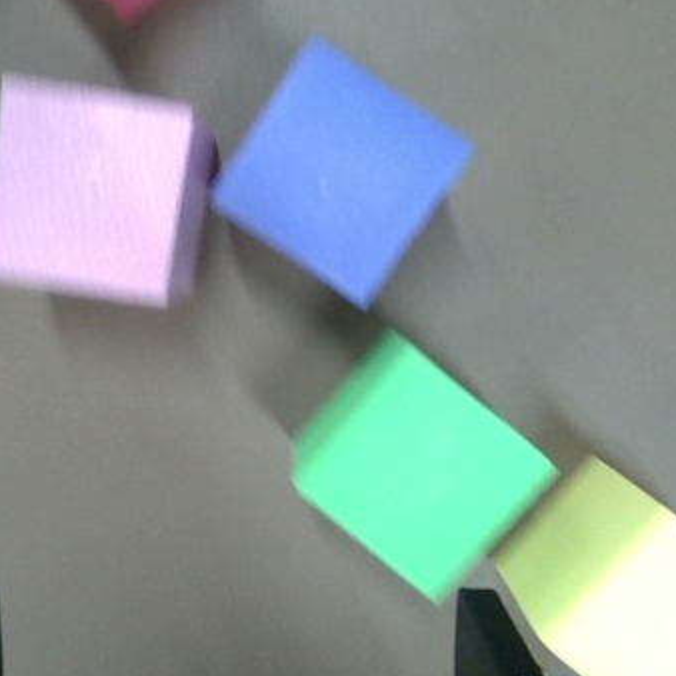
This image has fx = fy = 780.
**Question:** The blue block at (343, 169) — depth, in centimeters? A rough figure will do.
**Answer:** 24

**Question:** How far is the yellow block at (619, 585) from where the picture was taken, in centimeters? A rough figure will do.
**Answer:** 25

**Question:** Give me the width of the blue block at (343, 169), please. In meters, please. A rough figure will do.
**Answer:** 0.06

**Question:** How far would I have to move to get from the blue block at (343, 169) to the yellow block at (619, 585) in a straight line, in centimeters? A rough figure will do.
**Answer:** 16

